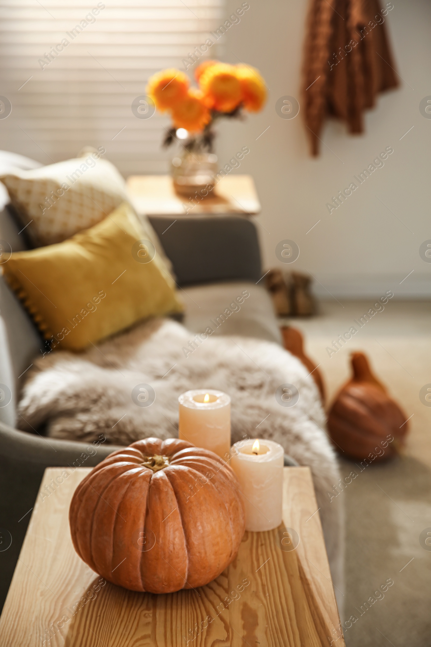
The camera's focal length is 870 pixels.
Input: Estimate the camera's range to the flower bouquet. Report lengths in meters.
Output: 2.26
Input: Which is the more distant of the point at (3, 448) and the point at (173, 505)?
Output: point at (3, 448)
Input: closer one? the white pillar candle near (260, 481) / the point at (161, 372)
Output: white pillar candle near (260, 481)
Input: Let me know the depth of the point at (235, 382). Report lengths in meters.
Output: 1.58
Input: How far would I have to move to get from the flower bouquet near (202, 113) to the white pillar candle near (260, 481) in a straight line (meters)?
Output: 1.31
